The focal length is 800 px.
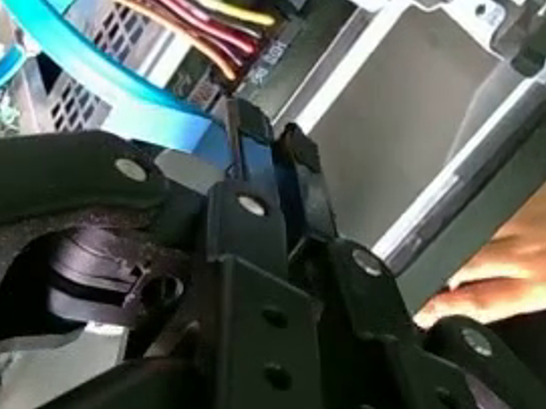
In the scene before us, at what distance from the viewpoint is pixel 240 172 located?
0.462 ft

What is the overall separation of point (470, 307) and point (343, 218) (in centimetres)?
24.7

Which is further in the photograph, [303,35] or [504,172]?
[504,172]

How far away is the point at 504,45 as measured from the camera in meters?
0.201

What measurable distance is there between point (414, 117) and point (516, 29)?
0.205 feet

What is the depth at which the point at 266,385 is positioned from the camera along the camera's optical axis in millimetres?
82

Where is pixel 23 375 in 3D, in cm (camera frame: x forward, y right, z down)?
(42.8, -13.7, 9.4)

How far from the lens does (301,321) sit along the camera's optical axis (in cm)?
9.6

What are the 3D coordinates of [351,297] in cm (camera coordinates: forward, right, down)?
(11.9, 1.1, 1.4)

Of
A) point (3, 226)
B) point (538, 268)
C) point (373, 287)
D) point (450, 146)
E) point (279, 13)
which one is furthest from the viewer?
point (538, 268)

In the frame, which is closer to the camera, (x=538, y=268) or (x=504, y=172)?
(x=504, y=172)

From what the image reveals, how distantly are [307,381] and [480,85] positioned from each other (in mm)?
161

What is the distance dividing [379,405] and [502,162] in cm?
13.1

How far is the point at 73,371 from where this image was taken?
39.3cm

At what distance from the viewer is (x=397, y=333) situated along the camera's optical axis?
0.114 meters

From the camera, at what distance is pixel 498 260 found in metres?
0.476

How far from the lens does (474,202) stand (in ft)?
0.720

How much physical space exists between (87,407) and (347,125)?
0.219 m

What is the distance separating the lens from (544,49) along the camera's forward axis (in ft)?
0.650

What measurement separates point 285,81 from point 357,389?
0.343ft

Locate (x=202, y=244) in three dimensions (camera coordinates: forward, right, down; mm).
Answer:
(113, -10, 6)

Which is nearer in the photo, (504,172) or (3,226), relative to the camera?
(3,226)

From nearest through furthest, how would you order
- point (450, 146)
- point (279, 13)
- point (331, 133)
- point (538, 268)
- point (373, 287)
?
point (373, 287)
point (279, 13)
point (450, 146)
point (331, 133)
point (538, 268)
